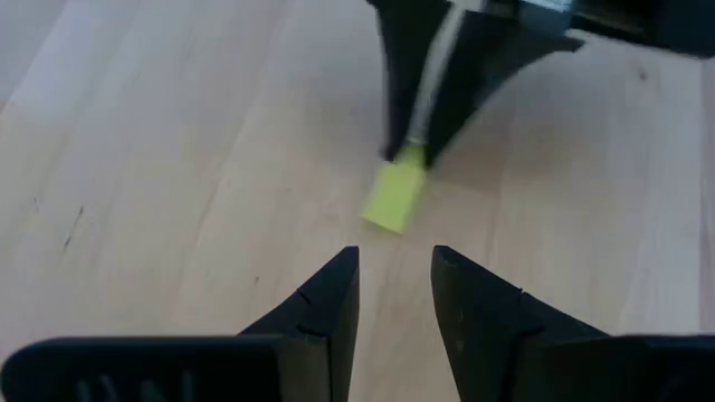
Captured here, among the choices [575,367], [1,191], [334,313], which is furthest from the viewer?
[1,191]

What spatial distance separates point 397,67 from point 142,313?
0.533 feet

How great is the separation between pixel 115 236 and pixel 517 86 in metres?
0.229

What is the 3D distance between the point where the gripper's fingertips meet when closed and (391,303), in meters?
0.066

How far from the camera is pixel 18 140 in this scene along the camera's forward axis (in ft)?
0.659

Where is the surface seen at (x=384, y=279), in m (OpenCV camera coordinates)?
(0.011, 0.036, 0.173)

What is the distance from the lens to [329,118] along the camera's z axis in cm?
19.9

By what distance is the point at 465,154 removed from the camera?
19.0 centimetres

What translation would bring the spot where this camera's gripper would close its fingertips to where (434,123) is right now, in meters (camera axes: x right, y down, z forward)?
(0.022, -0.055, 0.049)

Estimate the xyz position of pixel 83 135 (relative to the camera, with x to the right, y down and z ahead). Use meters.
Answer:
(-0.155, -0.039, 0.200)

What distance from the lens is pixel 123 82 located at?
0.688 ft

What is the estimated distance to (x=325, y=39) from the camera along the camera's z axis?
213 millimetres

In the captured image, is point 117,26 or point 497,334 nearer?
point 497,334

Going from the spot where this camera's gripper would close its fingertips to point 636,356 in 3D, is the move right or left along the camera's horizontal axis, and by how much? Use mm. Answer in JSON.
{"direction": "right", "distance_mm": 17}

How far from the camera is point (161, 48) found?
216 mm

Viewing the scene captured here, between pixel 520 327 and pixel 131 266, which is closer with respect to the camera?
pixel 520 327

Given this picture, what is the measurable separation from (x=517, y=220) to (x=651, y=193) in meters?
0.071

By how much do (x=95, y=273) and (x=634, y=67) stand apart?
1.010ft

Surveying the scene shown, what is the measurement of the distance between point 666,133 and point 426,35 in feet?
0.493

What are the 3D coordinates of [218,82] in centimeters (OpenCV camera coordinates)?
(-8.2, -7.1, 20.8)

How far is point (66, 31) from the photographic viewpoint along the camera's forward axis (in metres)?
0.221

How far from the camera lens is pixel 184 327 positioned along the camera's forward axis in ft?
0.556

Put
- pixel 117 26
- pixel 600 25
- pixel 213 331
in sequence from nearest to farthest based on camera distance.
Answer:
pixel 600 25 < pixel 213 331 < pixel 117 26

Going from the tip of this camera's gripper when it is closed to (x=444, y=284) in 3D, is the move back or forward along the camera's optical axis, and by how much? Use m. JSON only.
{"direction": "back", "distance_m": 0.021}

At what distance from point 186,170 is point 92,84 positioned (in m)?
0.085

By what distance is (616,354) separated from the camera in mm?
38

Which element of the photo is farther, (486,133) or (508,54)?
(486,133)
